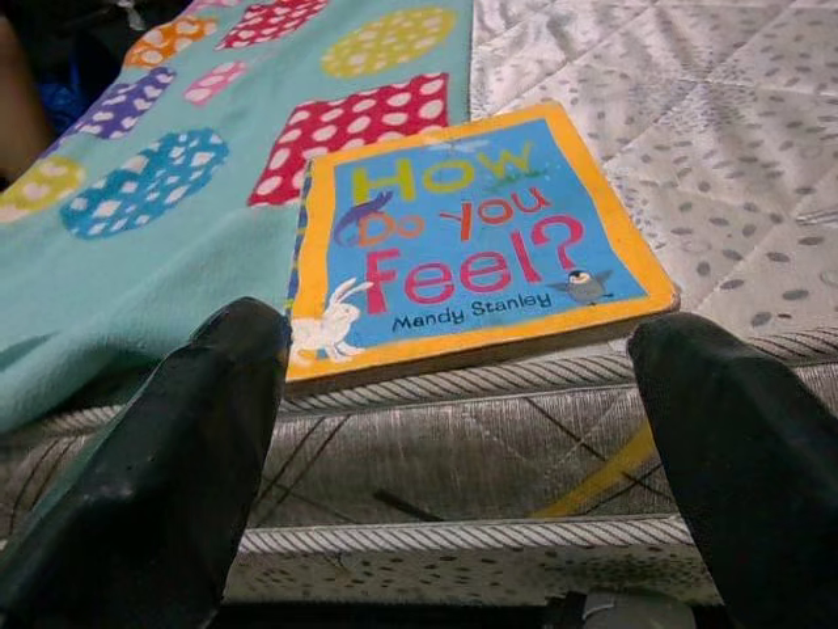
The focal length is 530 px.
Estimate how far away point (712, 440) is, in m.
0.076
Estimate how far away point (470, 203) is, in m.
0.277
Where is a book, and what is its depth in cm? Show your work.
Position in the image: (465, 243)
Endpoints: (296, 273), (620, 205)
Apparent size = √((620 - 296)² + (273 - 205)²) = 331 px
Real size ≈ 16.1 cm
Depth = focal length × real size / apparent size = 530 × 16.1 / 331 = 25.8 cm
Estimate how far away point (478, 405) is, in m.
0.204
